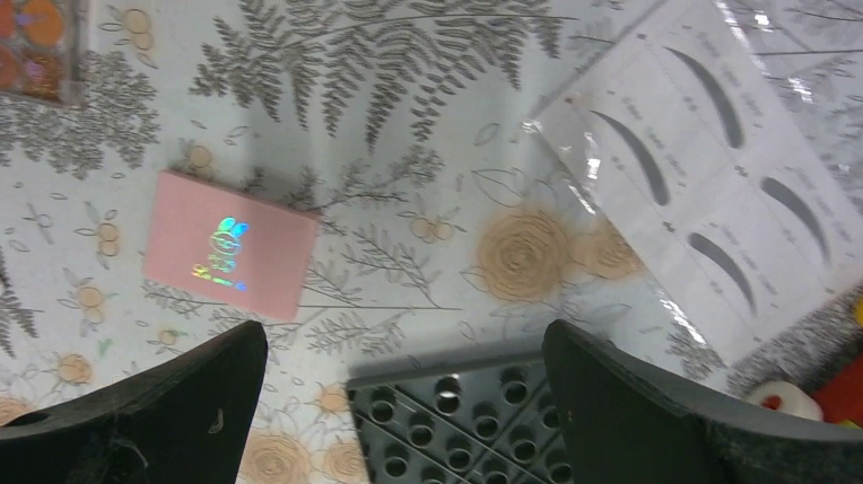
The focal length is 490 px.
From the camera's view, which side of the eyeshadow palette located at (1, 40) faces away from the pink square compact located at (230, 243), left or right, so a sideways reach there won't hit the pink square compact located at (230, 243)?
A: right
B: left
B
Scanning the photo from top to bottom, which of the eyeshadow palette located at (1, 40) or the pink square compact located at (230, 243) would you reach first?
A: the pink square compact
B: the eyeshadow palette
B
Explaining to a person looking back at the camera: is the eyeshadow palette located at (1, 40) on their left or right relative to the pink square compact located at (230, 243)?
A: right
B: left
A
If the photo is cropped starting at the lower edge, would the eyeshadow palette located at (1, 40) be removed before the pink square compact located at (230, 243)?
A: no
B: yes
A
